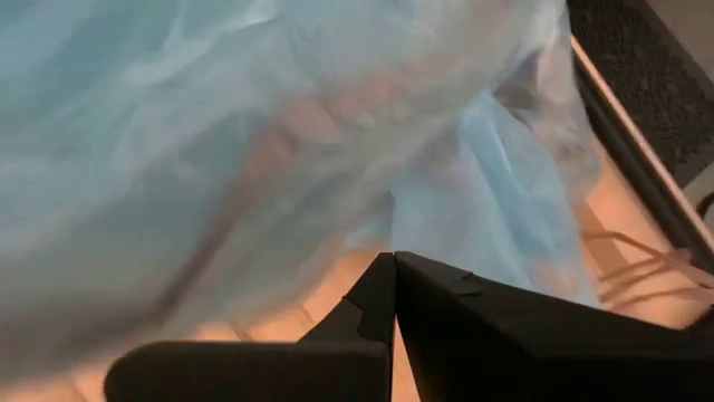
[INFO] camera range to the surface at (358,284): 8.3 centimeters
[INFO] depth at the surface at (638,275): 38.5 centimeters
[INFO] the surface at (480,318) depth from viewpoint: 6.0 centimeters
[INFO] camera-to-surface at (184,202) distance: 24.1 centimeters
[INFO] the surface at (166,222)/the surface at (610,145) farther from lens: The surface at (610,145)
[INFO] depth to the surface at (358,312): 6.9 centimeters
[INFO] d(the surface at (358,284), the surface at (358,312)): 1.4 centimeters
